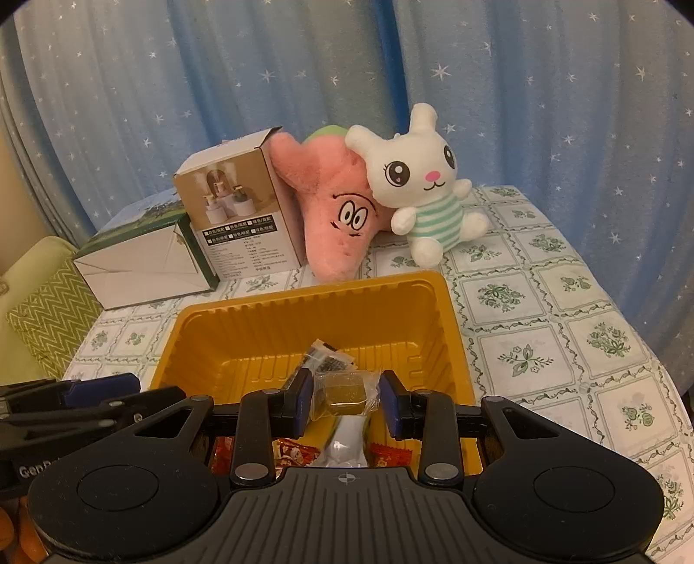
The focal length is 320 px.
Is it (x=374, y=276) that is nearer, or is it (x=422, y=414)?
(x=422, y=414)

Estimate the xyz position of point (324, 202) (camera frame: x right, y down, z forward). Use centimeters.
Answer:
(-2.8, -12.1, 39.2)

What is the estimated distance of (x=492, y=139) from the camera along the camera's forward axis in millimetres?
468

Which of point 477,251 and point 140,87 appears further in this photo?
point 140,87

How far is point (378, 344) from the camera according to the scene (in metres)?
0.313

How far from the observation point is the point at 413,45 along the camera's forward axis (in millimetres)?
383

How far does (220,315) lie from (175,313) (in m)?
0.177

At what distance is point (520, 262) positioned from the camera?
36.1 centimetres

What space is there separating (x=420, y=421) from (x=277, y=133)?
38.6cm

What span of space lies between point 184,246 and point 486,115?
512mm

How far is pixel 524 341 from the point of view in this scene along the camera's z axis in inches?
11.06

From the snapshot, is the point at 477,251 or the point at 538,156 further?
the point at 538,156

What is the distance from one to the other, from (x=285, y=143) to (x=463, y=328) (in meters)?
0.296

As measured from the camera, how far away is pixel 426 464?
2.38 inches

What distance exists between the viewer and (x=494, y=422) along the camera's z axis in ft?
0.241

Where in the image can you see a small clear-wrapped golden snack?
(345, 393)

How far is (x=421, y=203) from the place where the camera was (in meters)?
0.354

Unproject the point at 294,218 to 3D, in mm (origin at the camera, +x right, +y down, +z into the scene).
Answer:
(-70, -110, 427)
